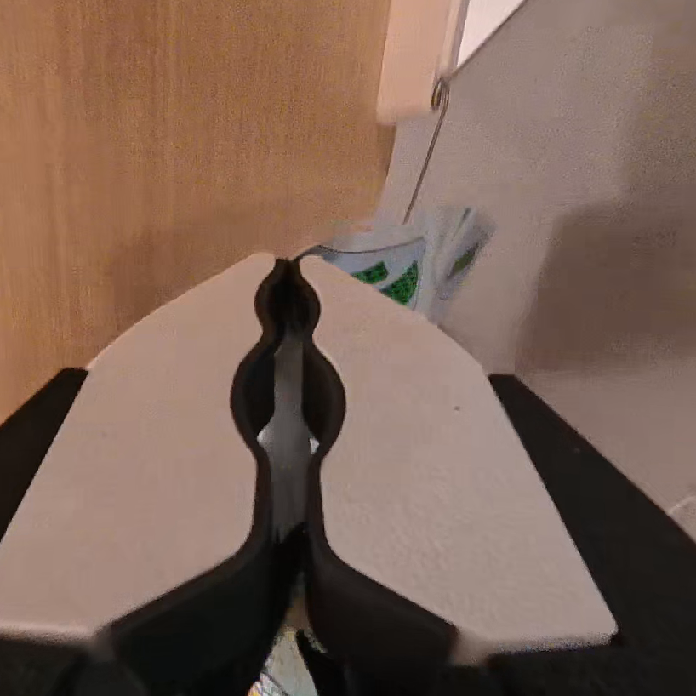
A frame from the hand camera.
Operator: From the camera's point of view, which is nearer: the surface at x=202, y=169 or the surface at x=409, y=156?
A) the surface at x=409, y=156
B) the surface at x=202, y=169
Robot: B
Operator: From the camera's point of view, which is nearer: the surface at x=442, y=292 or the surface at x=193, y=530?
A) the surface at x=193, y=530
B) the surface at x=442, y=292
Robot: A
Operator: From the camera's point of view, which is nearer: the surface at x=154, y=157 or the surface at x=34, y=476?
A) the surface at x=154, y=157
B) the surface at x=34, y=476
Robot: B
